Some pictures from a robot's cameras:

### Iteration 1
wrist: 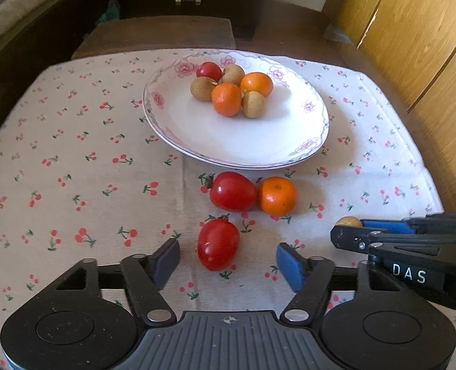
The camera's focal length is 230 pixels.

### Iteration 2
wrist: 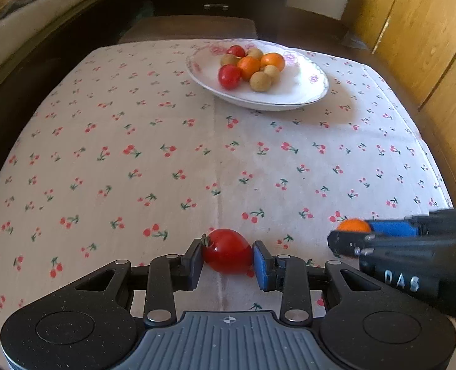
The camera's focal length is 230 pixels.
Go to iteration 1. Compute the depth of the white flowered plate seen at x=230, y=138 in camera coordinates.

22.0 cm, roughly.

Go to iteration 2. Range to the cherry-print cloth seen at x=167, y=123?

Estimated at 24.3 cm.

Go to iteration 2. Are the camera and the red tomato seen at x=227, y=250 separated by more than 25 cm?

no

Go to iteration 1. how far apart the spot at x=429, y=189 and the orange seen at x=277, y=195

It's about 24.5 cm.

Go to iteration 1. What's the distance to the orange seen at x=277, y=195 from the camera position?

17.5 cm, roughly.

